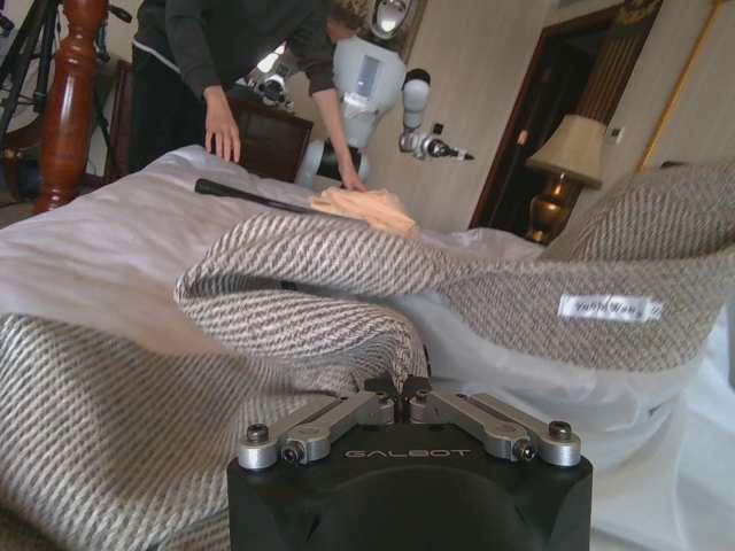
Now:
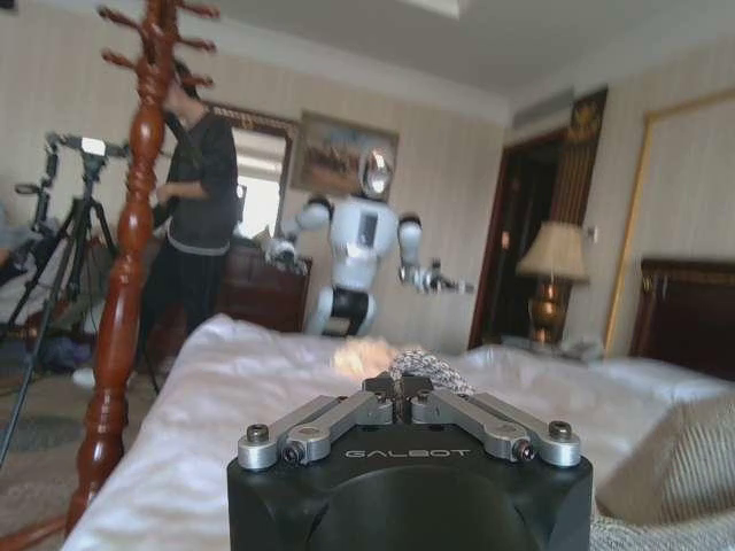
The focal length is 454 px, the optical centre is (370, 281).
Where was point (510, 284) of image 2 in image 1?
[518, 184]
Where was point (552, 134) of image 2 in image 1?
[601, 14]
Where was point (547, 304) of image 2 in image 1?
[551, 205]
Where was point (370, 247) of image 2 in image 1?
[369, 96]
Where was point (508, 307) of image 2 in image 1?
[511, 208]
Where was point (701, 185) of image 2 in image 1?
out of view
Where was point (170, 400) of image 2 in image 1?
[106, 188]
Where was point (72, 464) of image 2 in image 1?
hidden
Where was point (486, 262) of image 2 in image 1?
[498, 157]
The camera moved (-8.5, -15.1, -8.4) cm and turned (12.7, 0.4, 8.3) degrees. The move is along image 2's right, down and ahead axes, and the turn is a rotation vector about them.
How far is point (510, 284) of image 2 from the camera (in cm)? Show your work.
In image 1: (518, 184)
Lens distortion: small
Corrected for the turn = (518, 184) rotated by (-12.7, -0.4, -8.3) degrees = (503, 266)
Disparity in y = 266 - 284 = -18 px
Pixels from centre = 266 - 281 = -15 px
Depth = (focal length * move down - pixels from centre * move ahead) / disparity = (454 * (-15.1) - (-15) * (-8.4)) / (-18) = (-6855.4 - 126) / (-18) = -6981.4 / (-18) = 387.9 cm
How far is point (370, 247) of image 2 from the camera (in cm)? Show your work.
In image 1: (369, 96)
Lens distortion: small
Corrected for the turn = (369, 96) rotated by (-12.7, -0.4, -8.3) degrees = (348, 207)
Disparity in y = 207 - 247 = -40 px
Pixels from centre = 207 - 281 = -74 px
Depth = (focal length * move down - pixels from centre * move ahead) / disparity = (454 * (-15.1) - (-74) * (-8.4)) / (-40) = (-6855.4 - 621.6) / (-40) = -7477 / (-40) = 186.9 cm
